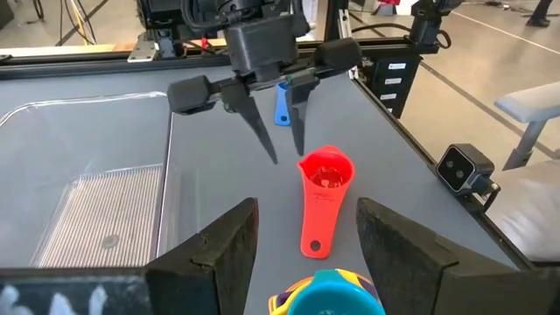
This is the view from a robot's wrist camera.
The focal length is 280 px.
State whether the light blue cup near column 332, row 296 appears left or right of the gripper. right
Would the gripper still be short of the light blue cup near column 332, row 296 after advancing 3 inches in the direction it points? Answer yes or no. no
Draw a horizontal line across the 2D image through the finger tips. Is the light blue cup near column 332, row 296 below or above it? below
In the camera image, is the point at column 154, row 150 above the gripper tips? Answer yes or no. yes
